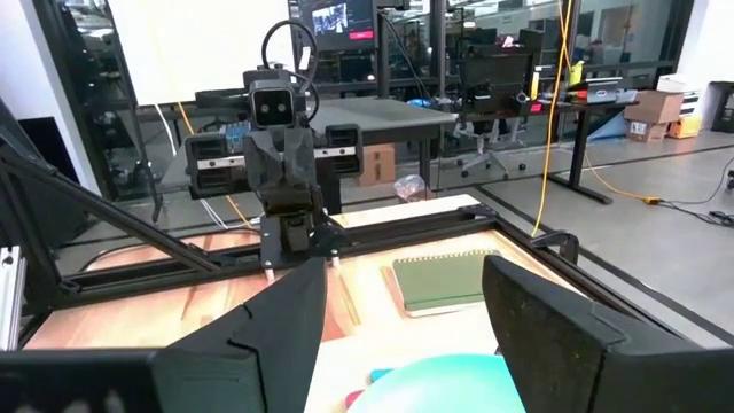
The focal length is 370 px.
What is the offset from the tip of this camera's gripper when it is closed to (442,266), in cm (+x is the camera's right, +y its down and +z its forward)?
(9.3, 7.2, 46.6)

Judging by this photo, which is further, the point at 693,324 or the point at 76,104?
the point at 76,104

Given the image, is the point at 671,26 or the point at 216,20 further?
the point at 671,26

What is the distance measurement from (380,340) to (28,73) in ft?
10.759

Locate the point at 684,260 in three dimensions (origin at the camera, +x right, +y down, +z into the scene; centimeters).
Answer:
(179.4, 30.7, 214.0)

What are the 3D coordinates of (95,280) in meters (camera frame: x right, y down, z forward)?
(-0.426, 0.110, 0.563)

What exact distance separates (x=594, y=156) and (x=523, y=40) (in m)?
2.409

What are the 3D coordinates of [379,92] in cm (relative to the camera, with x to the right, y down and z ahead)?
(1.8, -47.3, 152.2)

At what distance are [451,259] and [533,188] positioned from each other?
9.771 ft

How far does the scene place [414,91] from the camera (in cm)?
355.5

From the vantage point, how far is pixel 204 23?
2600 mm

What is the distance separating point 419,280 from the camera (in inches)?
21.46

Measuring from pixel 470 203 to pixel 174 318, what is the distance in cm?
59.7

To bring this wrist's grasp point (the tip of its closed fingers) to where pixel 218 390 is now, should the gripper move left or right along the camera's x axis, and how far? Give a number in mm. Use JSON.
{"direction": "left", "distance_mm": 30}

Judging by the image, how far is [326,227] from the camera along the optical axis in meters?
0.649

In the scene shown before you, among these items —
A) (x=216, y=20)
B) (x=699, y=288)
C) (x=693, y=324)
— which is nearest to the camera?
(x=693, y=324)

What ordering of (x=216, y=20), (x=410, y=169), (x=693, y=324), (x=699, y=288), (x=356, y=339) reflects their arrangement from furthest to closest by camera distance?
(x=410, y=169) → (x=216, y=20) → (x=699, y=288) → (x=693, y=324) → (x=356, y=339)

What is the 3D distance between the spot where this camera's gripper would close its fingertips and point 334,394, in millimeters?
319

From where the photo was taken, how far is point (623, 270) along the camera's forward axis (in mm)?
2081

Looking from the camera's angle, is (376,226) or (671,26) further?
(671,26)

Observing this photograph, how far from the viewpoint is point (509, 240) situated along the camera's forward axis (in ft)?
2.140

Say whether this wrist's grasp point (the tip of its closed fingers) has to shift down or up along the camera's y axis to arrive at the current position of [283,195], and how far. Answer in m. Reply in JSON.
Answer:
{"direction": "up", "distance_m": 0.037}

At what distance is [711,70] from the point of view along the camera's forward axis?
14.773 ft

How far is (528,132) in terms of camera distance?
3.873 metres

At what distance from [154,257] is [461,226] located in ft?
1.786

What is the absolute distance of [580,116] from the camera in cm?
304.6

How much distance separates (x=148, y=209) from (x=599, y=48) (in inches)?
205.20
